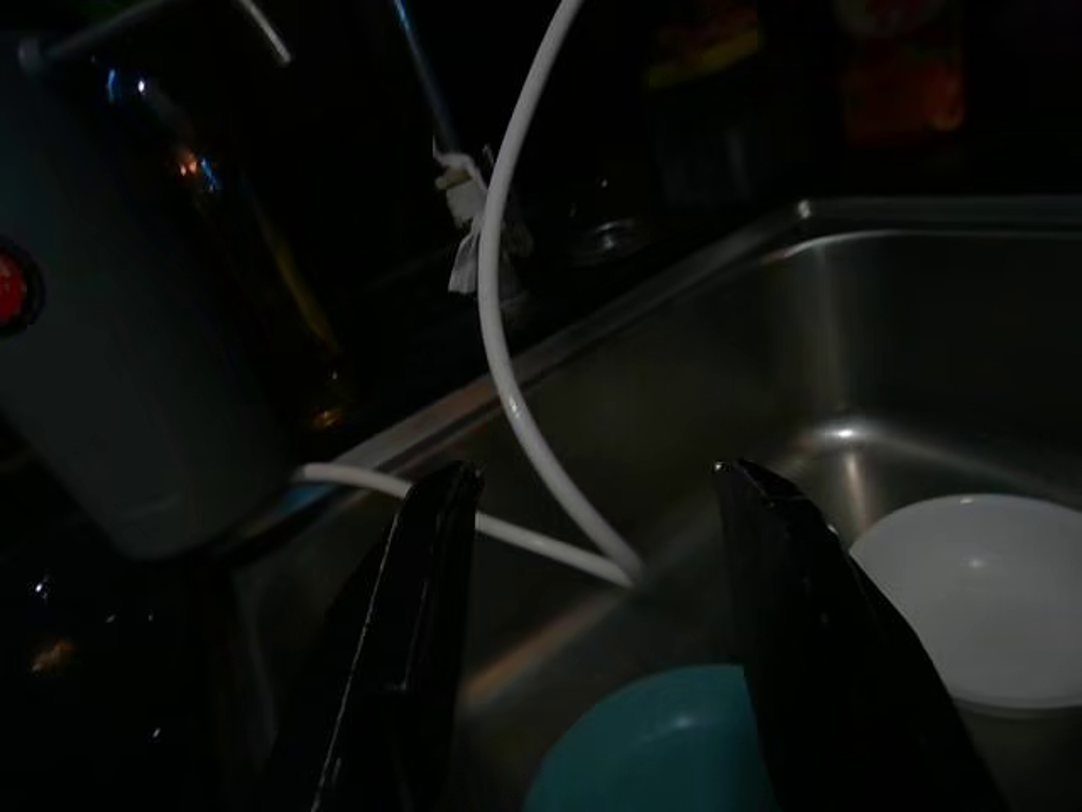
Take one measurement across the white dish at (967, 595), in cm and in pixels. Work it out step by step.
Real span: about 13.0 cm
Opposite edges: (967, 496), (967, 702)
Apparent span = 702 - 496 = 206 px
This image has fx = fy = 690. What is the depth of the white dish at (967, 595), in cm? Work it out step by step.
Depth = focal length * real span / apparent span = 690 * 13.0 / 206 = 43.5 cm
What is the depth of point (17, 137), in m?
0.278
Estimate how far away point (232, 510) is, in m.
0.358
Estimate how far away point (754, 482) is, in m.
0.094
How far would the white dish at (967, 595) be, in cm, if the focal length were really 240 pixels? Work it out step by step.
Depth = focal length * real span / apparent span = 240 * 13.0 / 206 = 15.1 cm
